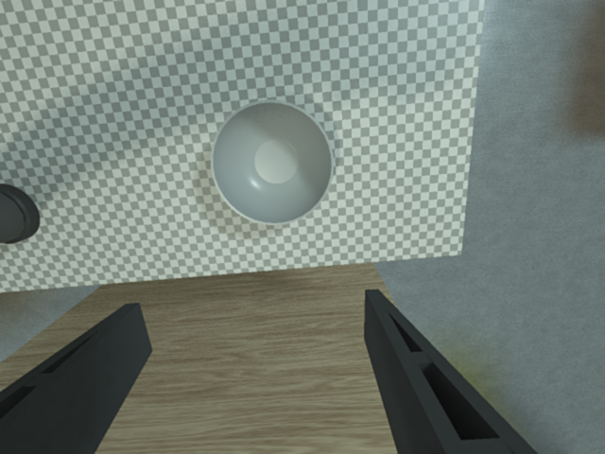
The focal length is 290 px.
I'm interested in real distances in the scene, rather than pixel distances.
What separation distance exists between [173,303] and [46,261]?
24.52 inches

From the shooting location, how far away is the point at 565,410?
152.5 centimetres

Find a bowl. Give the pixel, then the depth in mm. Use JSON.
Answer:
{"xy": [271, 162], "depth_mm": 414}

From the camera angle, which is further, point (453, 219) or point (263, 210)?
point (453, 219)

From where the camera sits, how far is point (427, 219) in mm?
446

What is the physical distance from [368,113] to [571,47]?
1.130 metres

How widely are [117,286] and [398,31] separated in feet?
4.386

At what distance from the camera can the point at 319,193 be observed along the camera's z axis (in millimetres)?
388

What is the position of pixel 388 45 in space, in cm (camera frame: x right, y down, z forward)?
(11.2, -23.4, 37.2)

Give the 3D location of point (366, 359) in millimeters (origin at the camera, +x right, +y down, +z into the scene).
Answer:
(158, 329, 713)

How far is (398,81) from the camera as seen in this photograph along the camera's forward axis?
1.263 feet

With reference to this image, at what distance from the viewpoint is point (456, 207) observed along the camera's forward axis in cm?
44.0

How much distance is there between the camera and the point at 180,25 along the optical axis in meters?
0.364

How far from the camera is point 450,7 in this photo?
35.9 cm

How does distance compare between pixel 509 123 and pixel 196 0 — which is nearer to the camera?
pixel 196 0

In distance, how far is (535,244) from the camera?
1.226 metres

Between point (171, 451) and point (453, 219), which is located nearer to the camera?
point (453, 219)

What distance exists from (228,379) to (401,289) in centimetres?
87.0
